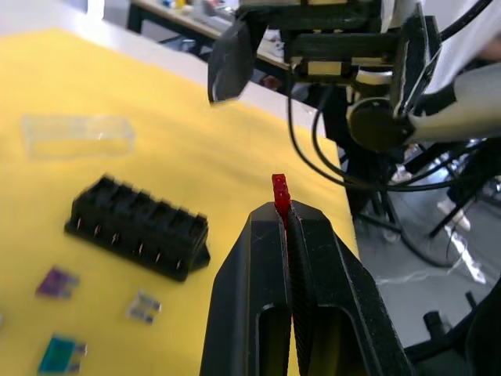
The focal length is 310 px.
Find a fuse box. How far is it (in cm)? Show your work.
Position in the image: (139, 226)
Edge pixels: (74, 200), (209, 256)
Size in pixels = √((209 − 74)² + (256 − 200)²) = 146 px
Actual size ≈ 10.8 cm
Depth = focal length × actual size / size in pixels = 310 × 10.8 / 146 = 22.9 cm
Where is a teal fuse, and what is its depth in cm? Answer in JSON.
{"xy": [62, 354], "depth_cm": 16.4}
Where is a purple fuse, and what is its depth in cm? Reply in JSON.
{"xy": [57, 282], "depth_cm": 19.5}
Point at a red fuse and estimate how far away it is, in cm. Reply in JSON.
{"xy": [279, 193], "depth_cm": 9.5}
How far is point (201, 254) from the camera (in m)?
0.25
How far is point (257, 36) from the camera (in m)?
0.17
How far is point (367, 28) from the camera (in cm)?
16.2
